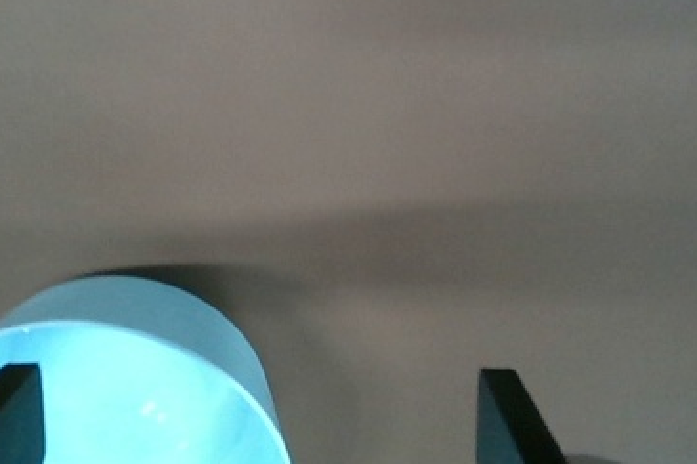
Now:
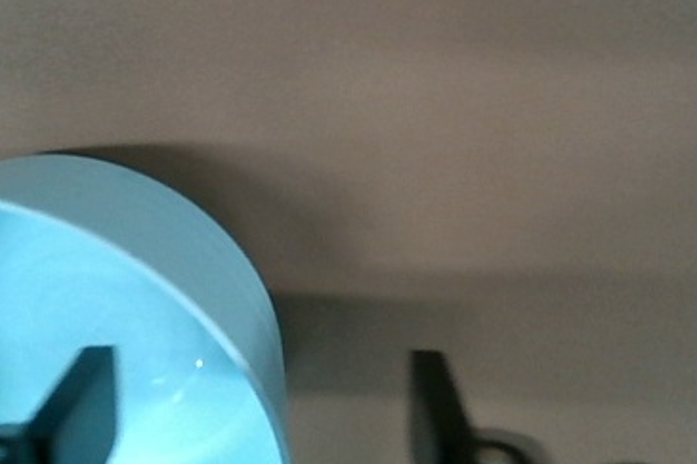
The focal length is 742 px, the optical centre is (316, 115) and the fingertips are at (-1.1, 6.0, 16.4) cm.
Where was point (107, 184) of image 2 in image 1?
[131, 288]
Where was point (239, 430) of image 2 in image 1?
[244, 452]
